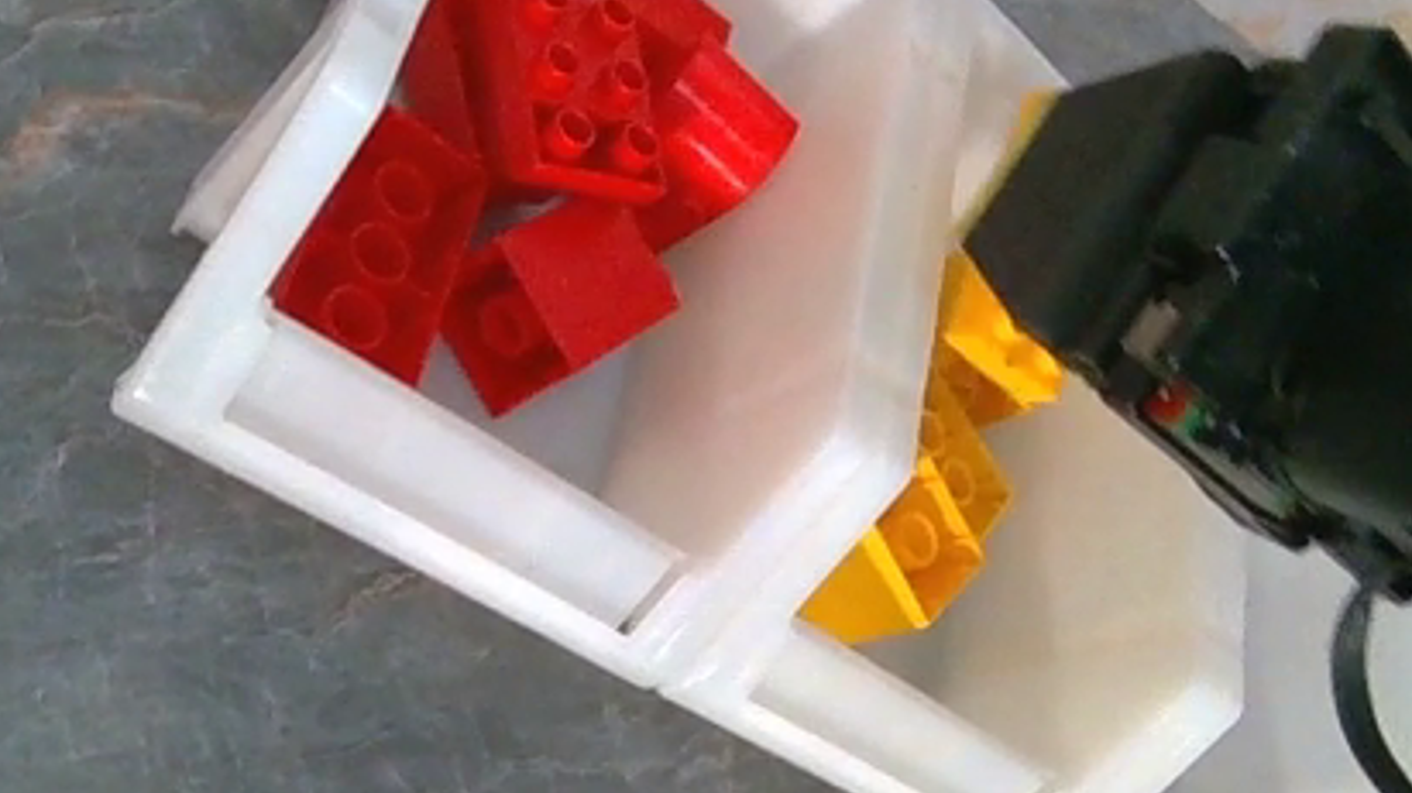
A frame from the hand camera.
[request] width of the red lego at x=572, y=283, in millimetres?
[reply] Somewhere near 31 millimetres.
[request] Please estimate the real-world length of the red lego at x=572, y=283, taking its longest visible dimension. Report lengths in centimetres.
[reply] My estimate is 4.8 centimetres.
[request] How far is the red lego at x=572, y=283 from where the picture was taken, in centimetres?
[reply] I'd say 28.2 centimetres.
